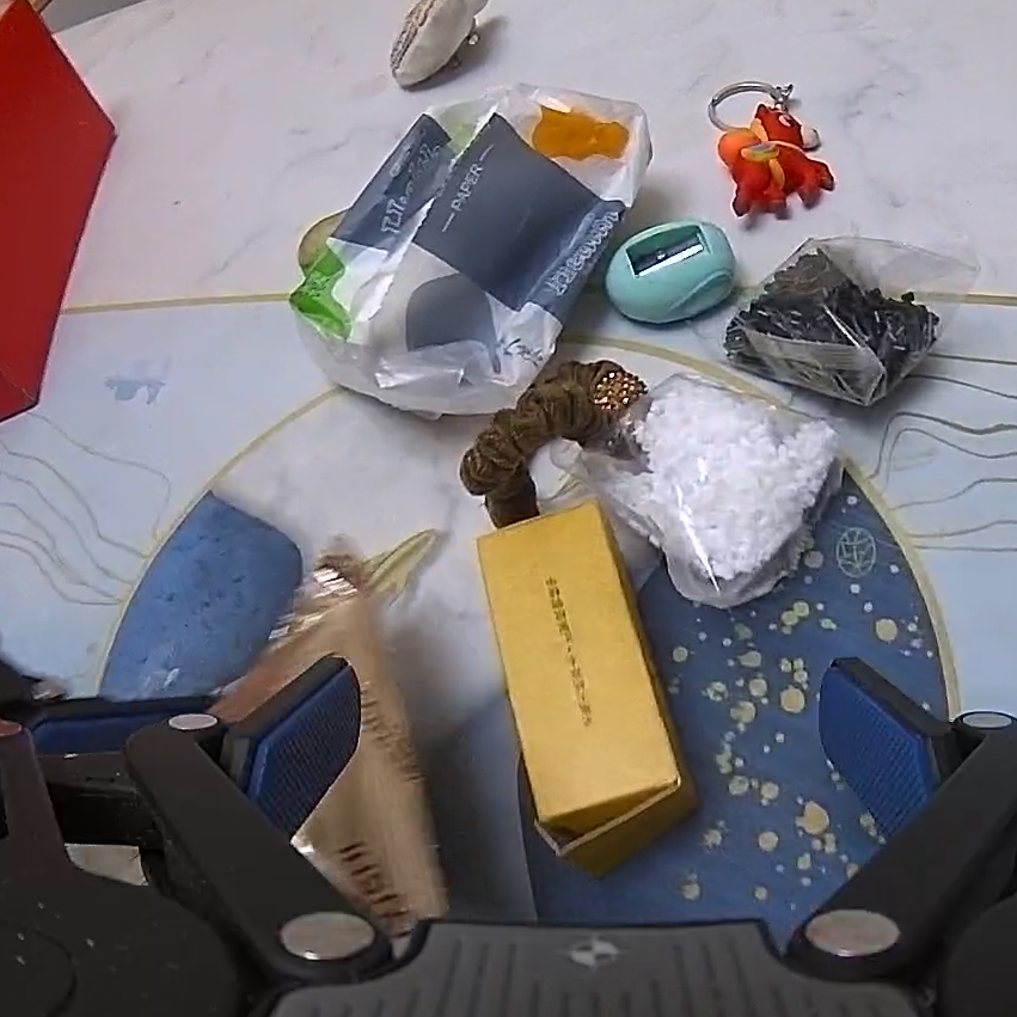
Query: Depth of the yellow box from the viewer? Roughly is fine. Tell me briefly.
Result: Somewhere near 173 millimeters.
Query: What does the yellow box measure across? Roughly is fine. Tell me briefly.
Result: Looks like 31 millimeters.
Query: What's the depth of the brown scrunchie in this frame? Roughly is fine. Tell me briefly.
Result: 218 millimeters, roughly.
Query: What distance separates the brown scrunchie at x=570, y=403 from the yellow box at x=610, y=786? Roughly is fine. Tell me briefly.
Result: Close to 92 millimeters.
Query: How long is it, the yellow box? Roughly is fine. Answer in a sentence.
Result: I make the yellow box about 80 millimeters.
